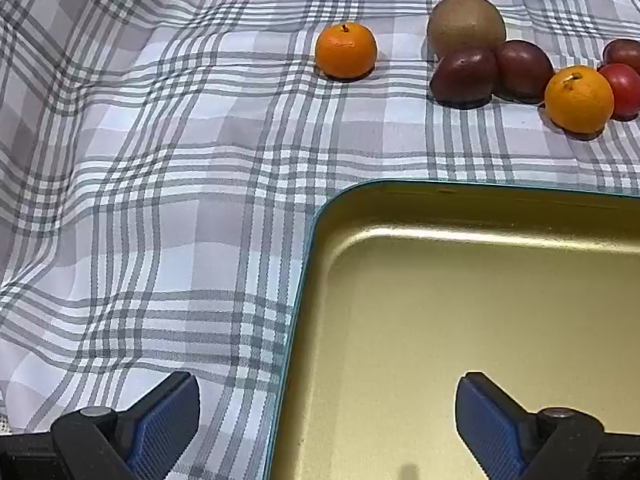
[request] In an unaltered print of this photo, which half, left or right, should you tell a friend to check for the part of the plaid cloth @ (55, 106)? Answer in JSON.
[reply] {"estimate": "left"}
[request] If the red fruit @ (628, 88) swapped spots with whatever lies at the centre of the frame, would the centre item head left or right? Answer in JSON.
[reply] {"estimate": "right"}
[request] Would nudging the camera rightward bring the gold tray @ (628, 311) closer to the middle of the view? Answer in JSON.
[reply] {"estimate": "yes"}
